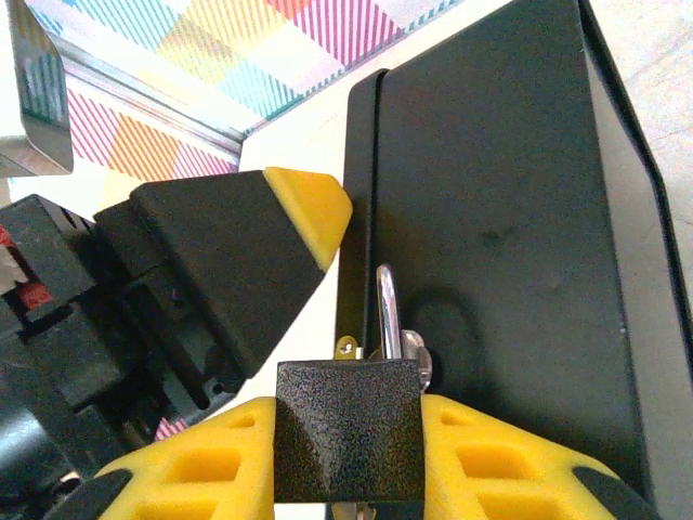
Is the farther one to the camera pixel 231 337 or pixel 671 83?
pixel 671 83

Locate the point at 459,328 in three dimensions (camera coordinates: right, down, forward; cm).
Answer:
(3.1, 1.8, 11.1)

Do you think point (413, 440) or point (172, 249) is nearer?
point (413, 440)

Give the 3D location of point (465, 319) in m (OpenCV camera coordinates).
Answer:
(0.032, 0.015, 0.111)

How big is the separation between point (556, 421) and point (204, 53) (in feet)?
1.889

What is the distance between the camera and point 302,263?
12.3cm

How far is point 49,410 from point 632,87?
0.335 metres

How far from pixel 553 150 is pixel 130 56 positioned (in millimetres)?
600

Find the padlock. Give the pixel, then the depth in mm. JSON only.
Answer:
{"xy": [347, 428], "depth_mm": 85}

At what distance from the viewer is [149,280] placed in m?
0.112

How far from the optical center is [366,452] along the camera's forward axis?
83 millimetres

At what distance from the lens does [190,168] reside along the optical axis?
0.660m

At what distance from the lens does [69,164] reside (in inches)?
5.58

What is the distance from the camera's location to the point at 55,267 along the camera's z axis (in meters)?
0.089

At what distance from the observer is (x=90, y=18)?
1.635ft

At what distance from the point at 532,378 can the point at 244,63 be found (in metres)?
0.552

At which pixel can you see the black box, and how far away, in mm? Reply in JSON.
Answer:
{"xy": [487, 217], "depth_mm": 117}

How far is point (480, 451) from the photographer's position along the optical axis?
0.225 feet

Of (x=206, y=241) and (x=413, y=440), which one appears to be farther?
(x=206, y=241)
